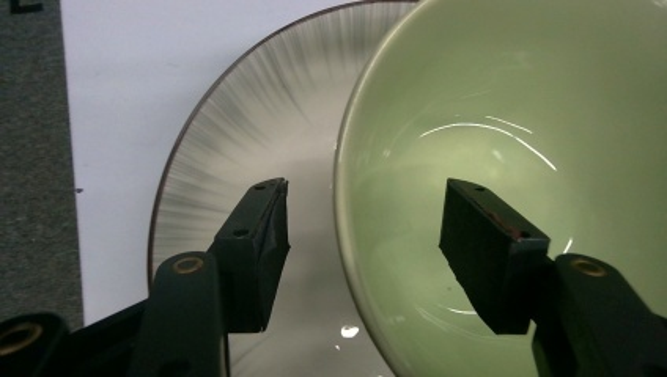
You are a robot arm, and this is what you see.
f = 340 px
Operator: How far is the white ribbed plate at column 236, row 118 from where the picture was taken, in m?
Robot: 0.125
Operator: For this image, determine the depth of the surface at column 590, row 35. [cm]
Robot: 10.4
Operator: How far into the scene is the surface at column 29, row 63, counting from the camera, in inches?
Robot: 32.2
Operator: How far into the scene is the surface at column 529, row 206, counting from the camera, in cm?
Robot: 14.0
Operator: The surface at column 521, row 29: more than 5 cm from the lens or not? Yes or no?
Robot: Yes.
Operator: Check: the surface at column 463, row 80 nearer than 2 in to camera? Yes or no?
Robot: No.
